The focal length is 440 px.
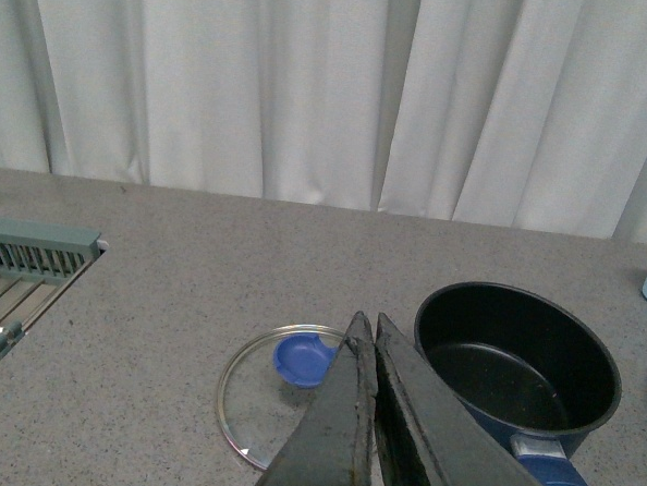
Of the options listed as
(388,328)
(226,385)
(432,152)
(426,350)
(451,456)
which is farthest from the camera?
(432,152)

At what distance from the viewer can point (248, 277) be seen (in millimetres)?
565

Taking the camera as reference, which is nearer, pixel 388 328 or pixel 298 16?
pixel 388 328

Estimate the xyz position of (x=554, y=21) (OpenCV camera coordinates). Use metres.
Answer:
(0.291, -0.279, 0.545)

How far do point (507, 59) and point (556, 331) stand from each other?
361 millimetres

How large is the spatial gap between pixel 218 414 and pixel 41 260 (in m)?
0.421

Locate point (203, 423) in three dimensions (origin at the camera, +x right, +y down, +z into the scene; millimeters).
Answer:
(-107, 160, 382)

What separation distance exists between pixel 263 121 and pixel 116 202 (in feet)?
0.901

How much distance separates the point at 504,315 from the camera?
0.446 metres

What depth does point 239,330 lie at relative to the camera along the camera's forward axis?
482mm

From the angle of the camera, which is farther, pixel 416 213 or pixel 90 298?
pixel 416 213

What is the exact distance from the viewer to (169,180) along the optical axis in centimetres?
75.4

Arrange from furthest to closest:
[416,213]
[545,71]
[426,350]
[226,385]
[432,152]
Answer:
[416,213]
[432,152]
[545,71]
[426,350]
[226,385]

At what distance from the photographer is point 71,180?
760 mm

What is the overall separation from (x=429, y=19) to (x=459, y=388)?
0.452m

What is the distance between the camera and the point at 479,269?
2.023 ft

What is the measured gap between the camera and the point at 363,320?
0.098m

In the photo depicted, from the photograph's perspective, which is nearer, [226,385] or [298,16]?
[226,385]

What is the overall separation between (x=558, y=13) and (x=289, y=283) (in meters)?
0.479

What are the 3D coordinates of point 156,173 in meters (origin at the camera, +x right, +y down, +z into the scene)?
(-0.289, -0.119, 0.751)

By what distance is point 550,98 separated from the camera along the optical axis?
59.6 centimetres

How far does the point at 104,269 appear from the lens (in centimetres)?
56.2

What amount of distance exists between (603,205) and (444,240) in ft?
0.877
